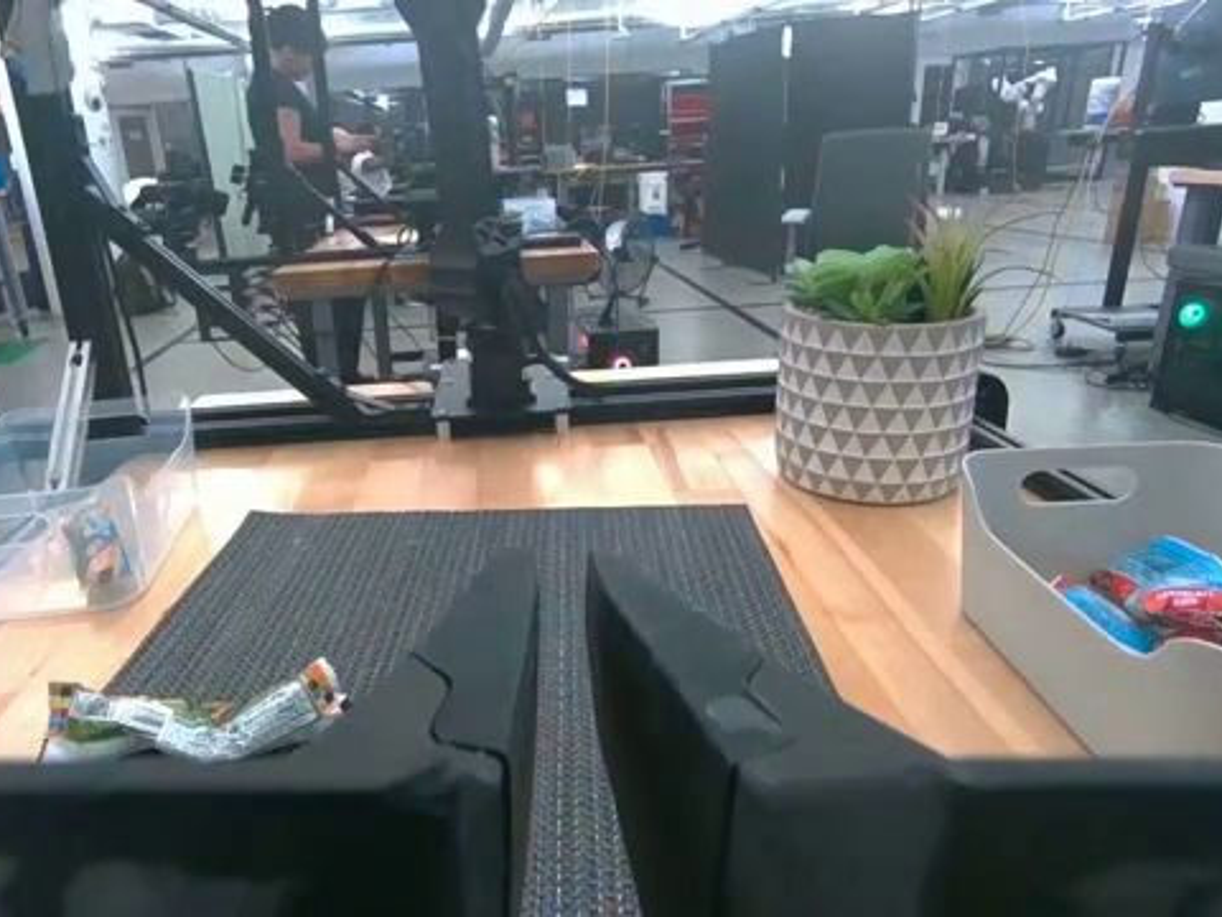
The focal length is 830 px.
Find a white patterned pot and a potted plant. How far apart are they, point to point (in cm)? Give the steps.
White patterned pot: pixel (879, 380), depth ~ 53.0 cm
Potted plant: pixel (884, 319), depth ~ 53.8 cm
Offset in the image plane ~ 4.1 cm
Depth offset = 53.8 - 53.0 = 0.8 cm
Distance = sqrt(offset in the image plane**2 + depth offset**2) = sqrt(4.1**2 + 0.8**2) = 4.2 cm
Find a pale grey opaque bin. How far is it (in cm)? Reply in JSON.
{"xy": [1190, 699], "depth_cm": 27.7}
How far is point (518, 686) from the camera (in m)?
0.069
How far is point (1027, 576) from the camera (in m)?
0.364
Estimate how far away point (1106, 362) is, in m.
3.605
